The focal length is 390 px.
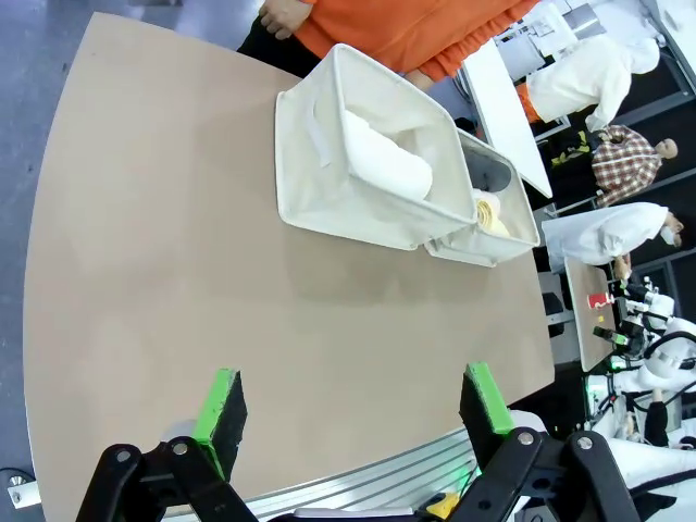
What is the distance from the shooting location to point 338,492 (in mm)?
615

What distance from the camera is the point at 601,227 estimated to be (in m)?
1.927

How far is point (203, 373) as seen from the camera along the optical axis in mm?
378

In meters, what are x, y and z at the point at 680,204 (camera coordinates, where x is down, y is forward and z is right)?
(-0.658, 3.069, 3.525)

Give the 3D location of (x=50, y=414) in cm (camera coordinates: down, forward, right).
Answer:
(13.1, 26.1, -26.3)

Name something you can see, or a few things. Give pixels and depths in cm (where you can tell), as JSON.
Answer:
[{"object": "pale yellow towel", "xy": [491, 213]}, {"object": "white towel", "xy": [387, 163], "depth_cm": 56.7}]

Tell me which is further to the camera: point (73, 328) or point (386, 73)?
point (386, 73)

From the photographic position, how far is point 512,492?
7.5 cm

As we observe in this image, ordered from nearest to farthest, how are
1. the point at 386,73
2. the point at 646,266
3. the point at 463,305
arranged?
the point at 386,73 < the point at 463,305 < the point at 646,266

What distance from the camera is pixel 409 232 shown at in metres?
0.605

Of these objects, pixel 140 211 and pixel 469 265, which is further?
pixel 469 265

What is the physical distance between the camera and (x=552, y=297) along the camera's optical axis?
2.481 meters

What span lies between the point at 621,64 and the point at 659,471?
6.403 feet

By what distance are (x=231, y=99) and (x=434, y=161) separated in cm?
35.6

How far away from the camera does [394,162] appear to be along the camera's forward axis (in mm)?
577

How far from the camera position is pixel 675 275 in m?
3.164

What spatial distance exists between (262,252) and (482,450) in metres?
0.394

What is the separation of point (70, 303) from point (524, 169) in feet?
4.920
